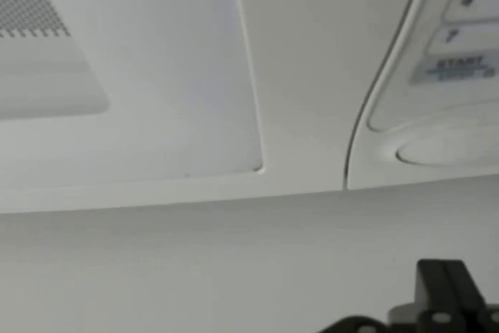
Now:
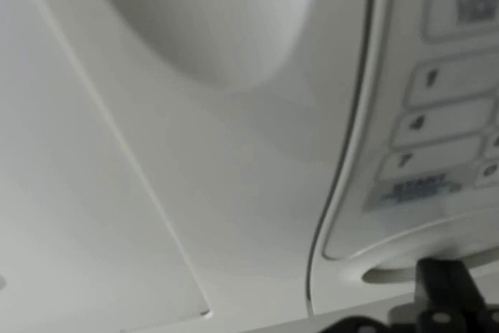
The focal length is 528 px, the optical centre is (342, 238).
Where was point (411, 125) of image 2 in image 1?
[462, 1]
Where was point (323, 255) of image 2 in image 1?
[367, 125]
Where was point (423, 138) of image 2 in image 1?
[470, 16]
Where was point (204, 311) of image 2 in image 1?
[257, 167]
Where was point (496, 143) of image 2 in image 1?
out of view
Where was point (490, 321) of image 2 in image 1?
on the gripper
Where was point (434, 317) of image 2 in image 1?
on the gripper
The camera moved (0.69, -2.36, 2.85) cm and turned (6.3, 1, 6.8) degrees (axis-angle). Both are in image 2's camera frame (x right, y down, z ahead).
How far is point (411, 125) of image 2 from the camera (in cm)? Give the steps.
Same point in image 1: (462, 1)
Lens distortion: small
Without the rotation = (462, 1) rotated by (-6.3, -1, -6.8) degrees = (423, 57)
Disparity in y = 57 - 125 = -68 px
Pixels from centre = 57 - 238 = -181 px
Depth = (focal length · move down - pixels from centre · move ahead) / disparity = (528 · (-2.36) - (-181) · 2.85) / (-68) = (-1246.08 - (-515.85)) / (-68) = -730.23 / (-68) = 10.7 cm
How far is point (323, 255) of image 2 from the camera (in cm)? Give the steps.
Same point in image 1: (367, 125)
Lens distortion: small
Without the rotation = (367, 125) rotated by (-6.3, -1, -6.8) degrees = (348, 183)
Disparity in y = 183 - 255 = -72 px
Pixels from centre = 183 - 238 = -55 px
Depth = (focal length · move down - pixels from centre · move ahead) / disparity = (528 · (-2.36) - (-55) · 2.85) / (-72) = (-1246.08 - (-156.75)) / (-72) = -1089.33 / (-72) = 15.1 cm
